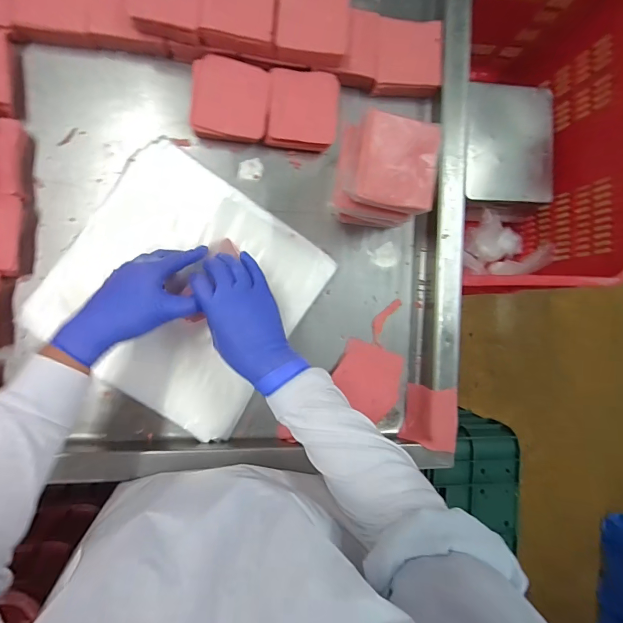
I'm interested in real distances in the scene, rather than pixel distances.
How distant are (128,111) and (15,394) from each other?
0.39m

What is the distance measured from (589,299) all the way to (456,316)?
51.62 inches

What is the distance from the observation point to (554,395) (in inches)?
63.64

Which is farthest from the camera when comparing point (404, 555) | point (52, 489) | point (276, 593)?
point (52, 489)

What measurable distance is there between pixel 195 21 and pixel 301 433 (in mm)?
497

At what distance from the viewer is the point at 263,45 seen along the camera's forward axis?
48.4 centimetres

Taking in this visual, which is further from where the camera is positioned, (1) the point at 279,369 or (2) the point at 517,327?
(2) the point at 517,327

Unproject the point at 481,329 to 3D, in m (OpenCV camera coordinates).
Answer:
(0.765, 0.082, 1.733)

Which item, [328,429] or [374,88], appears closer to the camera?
[328,429]

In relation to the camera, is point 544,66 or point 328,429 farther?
point 544,66

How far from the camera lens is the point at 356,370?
0.54 metres

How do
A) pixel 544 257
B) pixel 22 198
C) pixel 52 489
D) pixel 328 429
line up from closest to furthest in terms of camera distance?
pixel 328 429, pixel 22 198, pixel 52 489, pixel 544 257

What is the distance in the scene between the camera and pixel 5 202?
463 mm

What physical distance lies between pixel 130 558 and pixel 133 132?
0.50 m

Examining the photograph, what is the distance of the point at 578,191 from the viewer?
0.75 metres

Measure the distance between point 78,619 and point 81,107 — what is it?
550 mm

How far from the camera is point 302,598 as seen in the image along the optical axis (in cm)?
21.1

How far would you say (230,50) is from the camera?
49.4cm

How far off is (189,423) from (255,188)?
332 millimetres

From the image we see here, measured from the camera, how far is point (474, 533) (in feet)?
1.06

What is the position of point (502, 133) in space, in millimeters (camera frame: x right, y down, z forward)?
(374, -348, 754)

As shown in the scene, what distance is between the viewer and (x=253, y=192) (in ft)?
1.77

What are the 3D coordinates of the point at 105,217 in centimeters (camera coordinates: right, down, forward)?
(-26.0, -11.9, 48.7)
